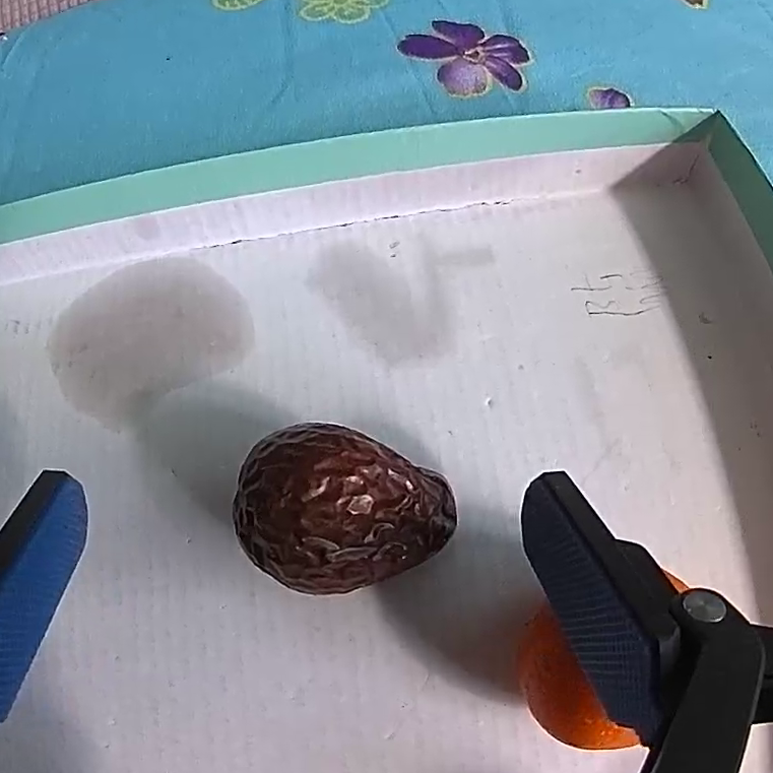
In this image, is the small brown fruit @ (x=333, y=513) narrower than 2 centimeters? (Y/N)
N.

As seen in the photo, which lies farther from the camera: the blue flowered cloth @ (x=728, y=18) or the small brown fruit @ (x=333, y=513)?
The blue flowered cloth.

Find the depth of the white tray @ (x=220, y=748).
11.4 centimeters.

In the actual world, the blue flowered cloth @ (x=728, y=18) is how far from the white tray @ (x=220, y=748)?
32.7 centimeters.

